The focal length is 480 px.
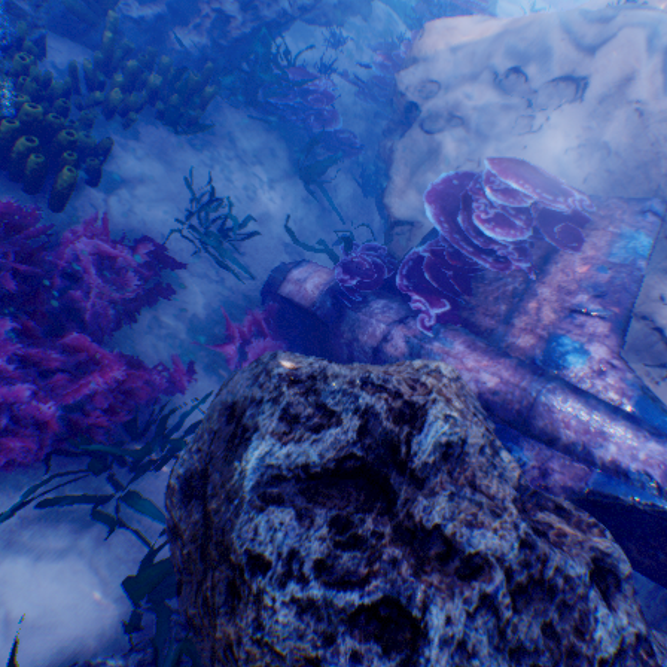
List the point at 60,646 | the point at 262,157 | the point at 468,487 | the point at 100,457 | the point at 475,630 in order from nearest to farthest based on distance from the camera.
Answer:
the point at 475,630
the point at 468,487
the point at 60,646
the point at 100,457
the point at 262,157

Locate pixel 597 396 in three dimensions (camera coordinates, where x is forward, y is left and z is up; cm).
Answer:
(366, -205, -48)

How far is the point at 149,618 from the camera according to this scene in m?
3.93

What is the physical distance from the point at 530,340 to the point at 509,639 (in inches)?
110

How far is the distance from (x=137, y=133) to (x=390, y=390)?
5822mm

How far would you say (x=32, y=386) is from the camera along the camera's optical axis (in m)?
3.72

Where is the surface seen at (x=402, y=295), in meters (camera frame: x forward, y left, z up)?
(5.50, -0.82, 0.46)

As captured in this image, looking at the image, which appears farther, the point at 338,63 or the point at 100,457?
the point at 338,63

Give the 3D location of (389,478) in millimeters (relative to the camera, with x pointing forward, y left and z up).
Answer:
(2367, -274, -686)

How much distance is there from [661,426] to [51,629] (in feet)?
14.6

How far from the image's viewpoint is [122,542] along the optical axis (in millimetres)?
4193

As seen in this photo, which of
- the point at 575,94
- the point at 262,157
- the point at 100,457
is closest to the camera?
the point at 100,457

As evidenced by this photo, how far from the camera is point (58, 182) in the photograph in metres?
5.01

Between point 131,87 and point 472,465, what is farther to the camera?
point 131,87

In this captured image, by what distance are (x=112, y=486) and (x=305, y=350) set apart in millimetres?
2519

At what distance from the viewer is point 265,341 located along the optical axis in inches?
236

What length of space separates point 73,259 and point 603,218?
541 centimetres

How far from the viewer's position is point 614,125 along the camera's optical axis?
5782 mm

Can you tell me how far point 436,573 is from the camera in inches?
79.0

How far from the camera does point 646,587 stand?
488 centimetres

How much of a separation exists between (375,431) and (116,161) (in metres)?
5.51

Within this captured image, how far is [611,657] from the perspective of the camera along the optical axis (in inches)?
75.8
